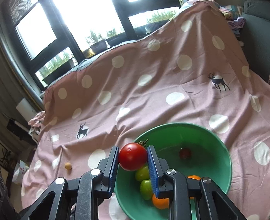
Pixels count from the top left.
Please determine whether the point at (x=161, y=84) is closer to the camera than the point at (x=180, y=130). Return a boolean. false
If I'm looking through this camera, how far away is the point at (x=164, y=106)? The depth is 39.4 centimetres.
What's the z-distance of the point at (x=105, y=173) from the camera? I'd say 7.7 centimetres.
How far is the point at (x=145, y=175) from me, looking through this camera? Roughly 22.5 centimetres.
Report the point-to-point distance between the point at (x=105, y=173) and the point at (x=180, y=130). approx 20.1 centimetres
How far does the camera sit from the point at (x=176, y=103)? About 37.4 centimetres.
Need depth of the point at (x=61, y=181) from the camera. Around 6.0 centimetres.
